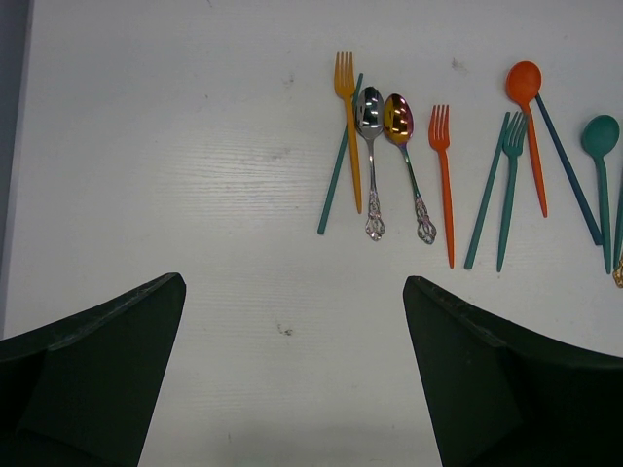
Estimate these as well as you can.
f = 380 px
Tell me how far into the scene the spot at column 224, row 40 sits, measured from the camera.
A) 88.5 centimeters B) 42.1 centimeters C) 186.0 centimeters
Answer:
B) 42.1 centimeters
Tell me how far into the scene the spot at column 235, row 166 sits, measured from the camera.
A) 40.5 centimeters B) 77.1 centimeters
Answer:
A) 40.5 centimeters
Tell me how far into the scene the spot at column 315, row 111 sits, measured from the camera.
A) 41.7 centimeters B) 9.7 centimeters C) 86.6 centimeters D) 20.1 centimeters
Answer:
A) 41.7 centimeters
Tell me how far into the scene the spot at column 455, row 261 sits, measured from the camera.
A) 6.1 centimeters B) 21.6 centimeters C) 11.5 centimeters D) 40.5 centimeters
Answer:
D) 40.5 centimeters
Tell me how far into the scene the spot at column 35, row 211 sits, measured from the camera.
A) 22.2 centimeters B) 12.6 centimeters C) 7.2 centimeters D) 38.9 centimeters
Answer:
D) 38.9 centimeters
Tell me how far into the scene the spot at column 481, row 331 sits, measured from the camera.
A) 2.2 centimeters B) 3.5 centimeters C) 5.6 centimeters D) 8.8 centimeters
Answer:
D) 8.8 centimeters
